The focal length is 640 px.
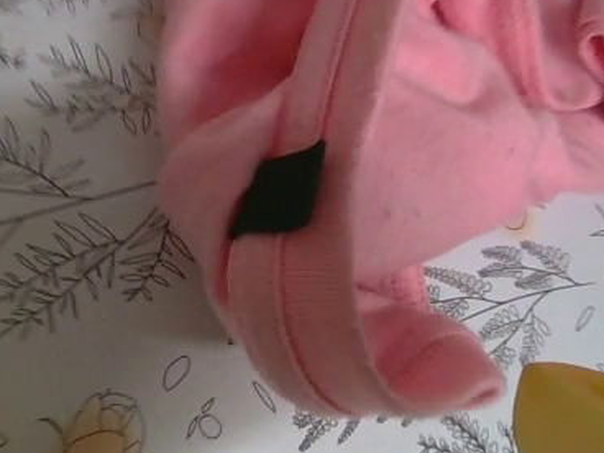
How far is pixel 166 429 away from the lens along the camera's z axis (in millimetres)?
140

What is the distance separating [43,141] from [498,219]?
0.109 m

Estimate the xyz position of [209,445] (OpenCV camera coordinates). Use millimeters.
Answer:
(-21, 48, 143)

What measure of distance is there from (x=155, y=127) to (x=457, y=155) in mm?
71

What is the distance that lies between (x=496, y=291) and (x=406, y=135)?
7.4 cm

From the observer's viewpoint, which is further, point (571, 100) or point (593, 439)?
point (571, 100)

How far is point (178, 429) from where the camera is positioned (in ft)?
0.462

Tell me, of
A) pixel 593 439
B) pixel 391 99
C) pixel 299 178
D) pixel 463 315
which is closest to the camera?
pixel 593 439

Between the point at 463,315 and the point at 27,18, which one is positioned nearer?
the point at 27,18

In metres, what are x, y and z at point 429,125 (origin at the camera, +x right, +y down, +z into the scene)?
(0.027, -0.022, 0.140)

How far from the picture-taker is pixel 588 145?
199 millimetres

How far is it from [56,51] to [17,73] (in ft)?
0.036

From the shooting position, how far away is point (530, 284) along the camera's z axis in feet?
0.652

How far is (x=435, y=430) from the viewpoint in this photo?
0.563ft

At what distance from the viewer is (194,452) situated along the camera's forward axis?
0.141 meters

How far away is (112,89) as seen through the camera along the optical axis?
0.151 meters

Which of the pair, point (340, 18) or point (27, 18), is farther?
point (27, 18)

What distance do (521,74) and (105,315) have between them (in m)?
0.128

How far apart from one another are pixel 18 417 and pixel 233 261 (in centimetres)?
5.6

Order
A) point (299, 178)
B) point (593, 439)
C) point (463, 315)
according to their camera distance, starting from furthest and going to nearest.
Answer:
point (463, 315) → point (299, 178) → point (593, 439)

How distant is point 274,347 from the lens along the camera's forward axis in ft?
0.369

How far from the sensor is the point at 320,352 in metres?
0.110

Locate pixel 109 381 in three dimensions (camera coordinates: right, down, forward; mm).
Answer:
(-41, 33, 136)
